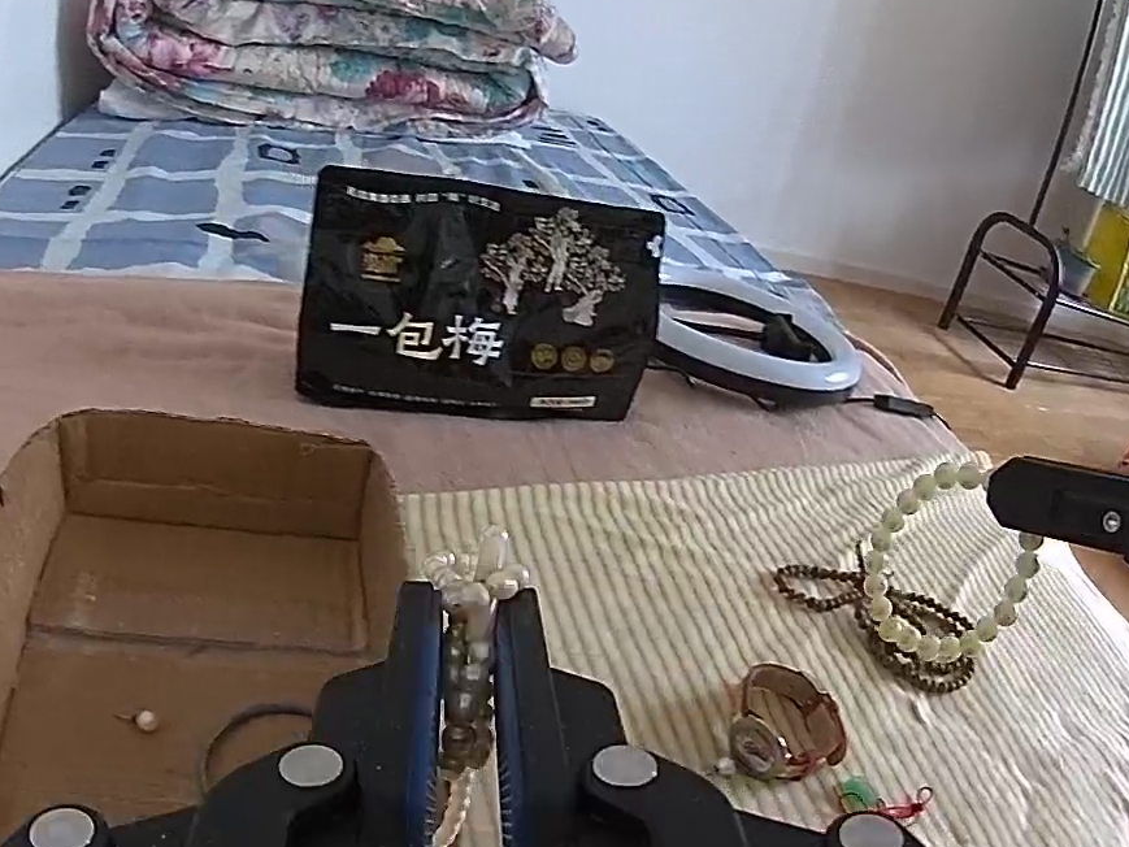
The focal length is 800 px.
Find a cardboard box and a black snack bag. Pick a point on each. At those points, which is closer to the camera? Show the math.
Cardboard box: at (172, 569), depth ≈ 35.8 cm
Black snack bag: at (446, 292), depth ≈ 50.5 cm
Comparison: 35.8 < 50.5
Closer: cardboard box
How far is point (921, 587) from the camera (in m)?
0.451
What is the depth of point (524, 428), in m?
0.538
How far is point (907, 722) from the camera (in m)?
0.354
